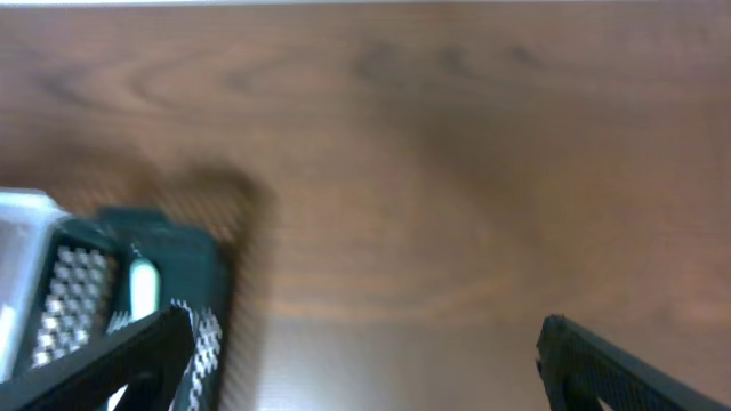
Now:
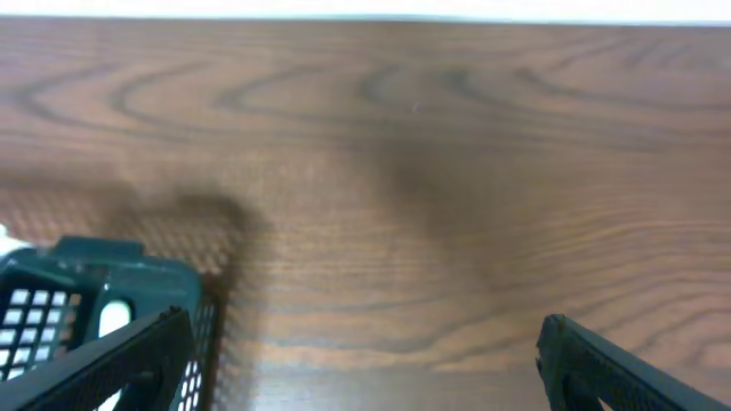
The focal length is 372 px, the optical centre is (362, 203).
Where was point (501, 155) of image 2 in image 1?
[494, 129]
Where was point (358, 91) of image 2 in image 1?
[358, 71]
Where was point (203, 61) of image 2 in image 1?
[214, 45]
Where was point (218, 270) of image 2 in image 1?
[231, 235]
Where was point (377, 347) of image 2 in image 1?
[375, 305]
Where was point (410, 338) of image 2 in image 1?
[405, 297]
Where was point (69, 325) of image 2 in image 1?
[107, 283]
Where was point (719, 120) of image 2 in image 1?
[710, 90]
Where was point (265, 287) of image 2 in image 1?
[275, 251]
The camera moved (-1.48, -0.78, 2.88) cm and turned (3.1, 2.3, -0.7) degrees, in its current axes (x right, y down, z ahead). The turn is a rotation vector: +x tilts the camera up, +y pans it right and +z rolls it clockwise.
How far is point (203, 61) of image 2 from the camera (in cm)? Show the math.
In image 1: (214, 45)
Lens distortion: small
Without the rotation = (214, 45) rotated by (-3.1, -2.3, 0.7) degrees = (202, 64)
Disparity in y = 64 - 61 = 3 px, too small to triangulate
Estimated depth: about 37.5 cm
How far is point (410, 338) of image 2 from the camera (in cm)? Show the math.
In image 1: (405, 297)
Lens distortion: small
Without the rotation = (405, 297) rotated by (-3.1, -2.3, 0.7) degrees = (389, 319)
Disparity in x = 389 - 410 = -21 px
Pixels from centre = 389 - 362 = 27 px
Depth = (focal length * move right - pixels from centre * move ahead) / disparity = (372 * (-1.48) - 27 * 2.88) / (-21) = (-550.56 - 77.76) / (-21) = -628.32 / (-21) = 29.9 cm
